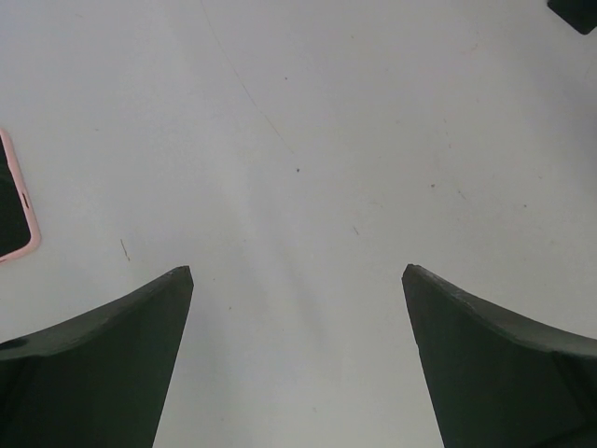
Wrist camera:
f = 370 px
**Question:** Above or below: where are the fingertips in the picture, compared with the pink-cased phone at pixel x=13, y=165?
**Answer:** below

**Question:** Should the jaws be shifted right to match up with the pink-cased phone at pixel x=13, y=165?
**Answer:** no

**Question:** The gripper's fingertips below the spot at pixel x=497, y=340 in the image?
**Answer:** no

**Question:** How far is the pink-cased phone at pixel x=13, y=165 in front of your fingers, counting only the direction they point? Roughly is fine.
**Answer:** about 21 centimetres

